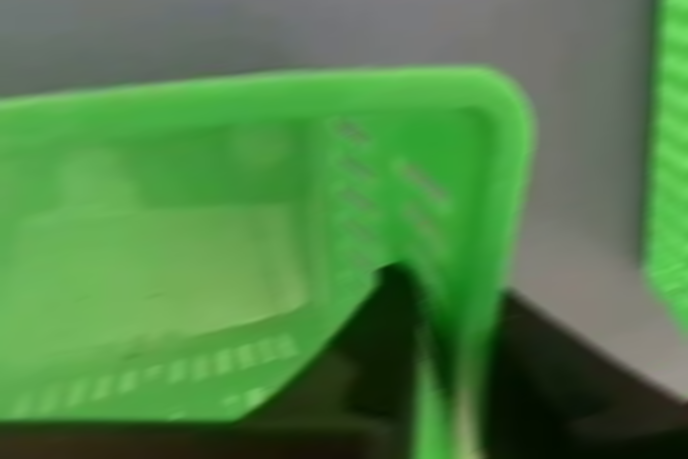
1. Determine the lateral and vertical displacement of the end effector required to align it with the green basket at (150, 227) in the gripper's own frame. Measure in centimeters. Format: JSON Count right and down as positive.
{"right_cm": -5.6, "down_cm": -0.8}
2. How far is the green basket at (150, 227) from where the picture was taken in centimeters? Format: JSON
{"result_cm": 12.1}
